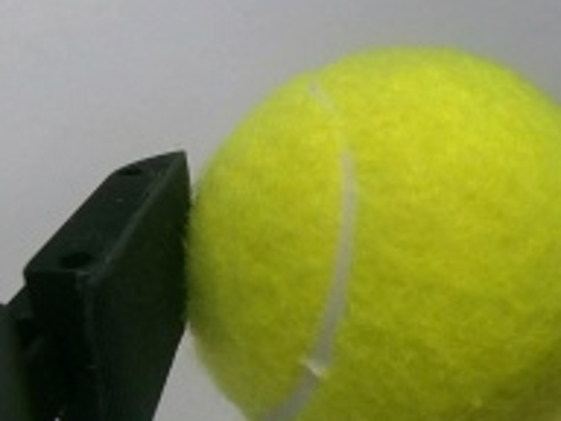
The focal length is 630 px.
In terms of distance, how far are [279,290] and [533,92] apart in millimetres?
48

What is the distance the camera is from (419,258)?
0.078 meters

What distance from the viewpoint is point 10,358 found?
0.232ft

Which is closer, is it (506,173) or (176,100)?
(506,173)

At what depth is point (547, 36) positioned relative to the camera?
1.163 feet

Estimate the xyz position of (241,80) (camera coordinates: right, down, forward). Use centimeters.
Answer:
(-1.7, -6.1, 30.5)

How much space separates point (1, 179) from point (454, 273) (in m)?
0.219

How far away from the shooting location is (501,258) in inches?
3.07

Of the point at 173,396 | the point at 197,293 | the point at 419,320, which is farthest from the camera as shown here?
the point at 173,396

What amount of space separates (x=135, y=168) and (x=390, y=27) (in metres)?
0.268

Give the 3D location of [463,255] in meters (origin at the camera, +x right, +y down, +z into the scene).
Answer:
(0.023, 0.006, 0.078)

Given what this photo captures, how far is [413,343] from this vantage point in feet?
0.257

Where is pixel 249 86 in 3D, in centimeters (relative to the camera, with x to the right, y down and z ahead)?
(-1.3, -5.7, 30.2)

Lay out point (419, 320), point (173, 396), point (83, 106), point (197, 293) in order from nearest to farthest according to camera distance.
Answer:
point (419, 320), point (197, 293), point (173, 396), point (83, 106)

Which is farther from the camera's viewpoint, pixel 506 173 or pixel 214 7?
pixel 214 7

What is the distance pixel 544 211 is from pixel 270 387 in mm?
45

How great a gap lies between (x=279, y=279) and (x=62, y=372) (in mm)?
29

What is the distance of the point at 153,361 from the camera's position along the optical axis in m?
0.094

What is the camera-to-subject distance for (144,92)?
29.3 cm

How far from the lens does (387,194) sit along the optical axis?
8.1 centimetres

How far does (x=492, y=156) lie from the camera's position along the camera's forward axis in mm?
81
